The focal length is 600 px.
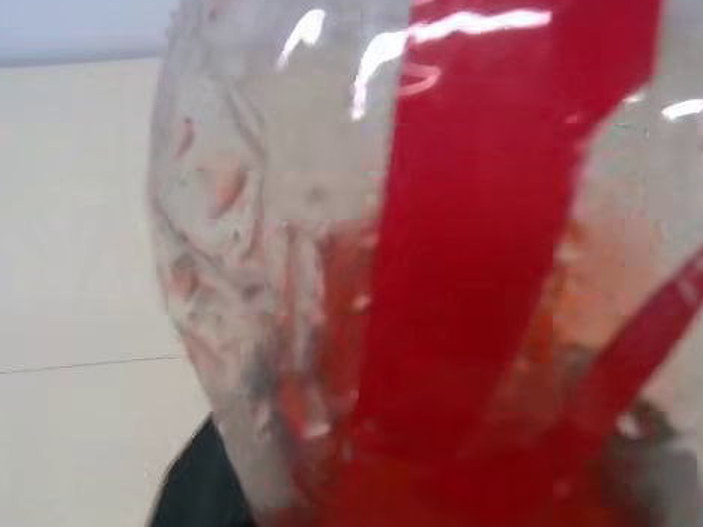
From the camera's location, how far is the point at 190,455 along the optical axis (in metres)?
0.070

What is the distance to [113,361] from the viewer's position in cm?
20.1

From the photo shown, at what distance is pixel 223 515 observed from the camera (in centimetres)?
6.2

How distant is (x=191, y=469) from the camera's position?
0.222 ft
